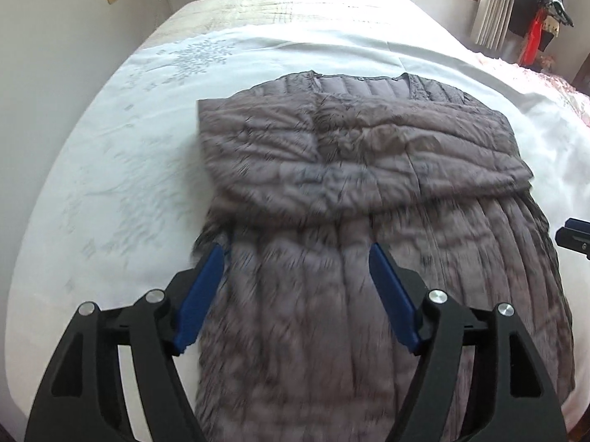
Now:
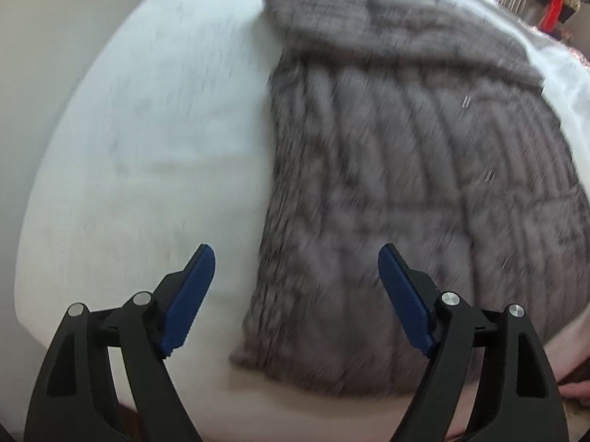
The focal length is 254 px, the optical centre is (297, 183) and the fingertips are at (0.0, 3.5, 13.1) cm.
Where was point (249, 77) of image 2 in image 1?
[178, 235]
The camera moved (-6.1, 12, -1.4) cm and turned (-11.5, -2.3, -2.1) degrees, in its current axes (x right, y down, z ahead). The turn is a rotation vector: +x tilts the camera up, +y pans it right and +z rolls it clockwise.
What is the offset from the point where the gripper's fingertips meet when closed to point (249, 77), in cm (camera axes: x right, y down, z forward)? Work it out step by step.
Match in image 1: (178, 235)
Lens distortion: too large to triangulate
Depth ≈ 27.0 cm
Right of the camera ≈ -5.5 cm
Down from the camera ≈ -12.2 cm
From the fingertips = (right, down, depth) - fingertips = (-5.5, -12.2, 27.0) - (0.0, 3.5, 13.1) = (-5.5, -15.7, 13.9) cm
Is that point where the fingertips would close? no
